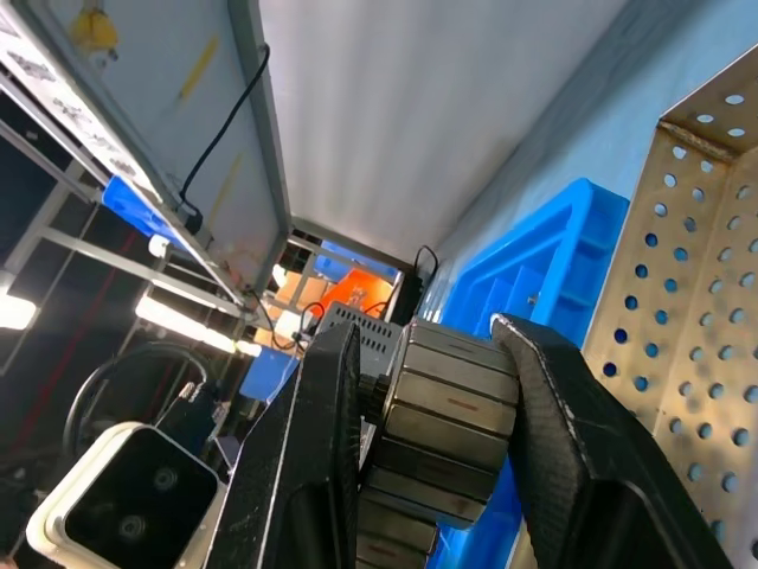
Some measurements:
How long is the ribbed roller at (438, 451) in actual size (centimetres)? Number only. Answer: 3.5
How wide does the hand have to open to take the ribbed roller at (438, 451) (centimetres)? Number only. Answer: 2.2
